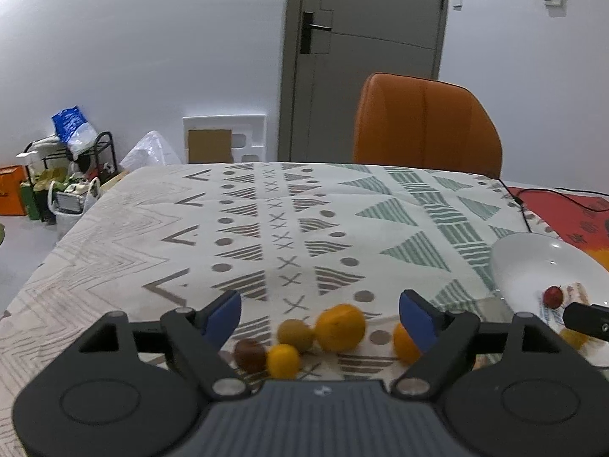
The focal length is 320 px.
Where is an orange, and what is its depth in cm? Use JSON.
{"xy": [340, 329], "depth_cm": 21.1}
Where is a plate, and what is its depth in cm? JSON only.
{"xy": [527, 263], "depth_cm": 30.9}
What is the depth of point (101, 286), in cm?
24.0
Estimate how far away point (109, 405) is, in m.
0.04
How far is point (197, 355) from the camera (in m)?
0.07
